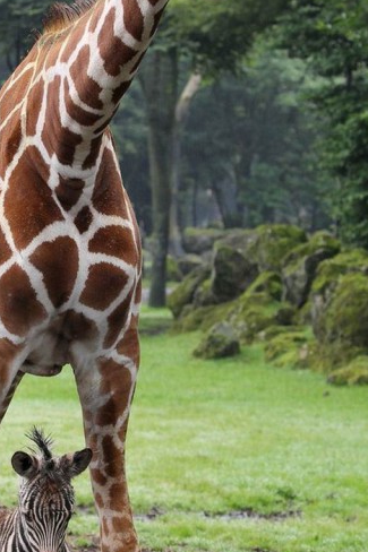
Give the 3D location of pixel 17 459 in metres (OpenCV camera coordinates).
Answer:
(-0.63, 0.69, 5.23)

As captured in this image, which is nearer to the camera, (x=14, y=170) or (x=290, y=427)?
(x=14, y=170)

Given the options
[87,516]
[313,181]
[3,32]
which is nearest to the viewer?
[87,516]

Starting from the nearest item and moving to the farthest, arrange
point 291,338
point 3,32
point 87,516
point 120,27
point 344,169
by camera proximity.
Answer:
1. point 120,27
2. point 87,516
3. point 291,338
4. point 344,169
5. point 3,32

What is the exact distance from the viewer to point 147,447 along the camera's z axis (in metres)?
14.1

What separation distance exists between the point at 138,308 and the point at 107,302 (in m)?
0.34

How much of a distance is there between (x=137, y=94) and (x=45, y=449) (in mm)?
54142

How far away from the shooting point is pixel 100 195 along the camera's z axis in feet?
17.5

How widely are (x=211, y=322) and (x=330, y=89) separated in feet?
18.0

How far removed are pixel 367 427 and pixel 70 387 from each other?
6.12 meters

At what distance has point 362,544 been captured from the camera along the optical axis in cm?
983

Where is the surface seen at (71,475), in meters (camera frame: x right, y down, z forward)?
(-0.43, 0.78, 5.40)

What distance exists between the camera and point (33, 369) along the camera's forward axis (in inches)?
214

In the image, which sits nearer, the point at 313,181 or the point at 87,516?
the point at 87,516

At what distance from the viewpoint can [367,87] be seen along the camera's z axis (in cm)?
2786

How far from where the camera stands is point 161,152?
117 feet

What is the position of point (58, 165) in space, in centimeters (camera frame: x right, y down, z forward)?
(-47, -42, 525)

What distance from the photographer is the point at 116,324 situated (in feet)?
17.3

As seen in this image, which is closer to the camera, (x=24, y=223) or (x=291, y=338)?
(x=24, y=223)

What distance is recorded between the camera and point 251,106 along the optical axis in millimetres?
65255

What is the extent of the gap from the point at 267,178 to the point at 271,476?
51.9m

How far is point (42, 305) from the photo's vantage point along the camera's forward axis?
16.8ft

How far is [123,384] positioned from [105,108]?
1.06 meters
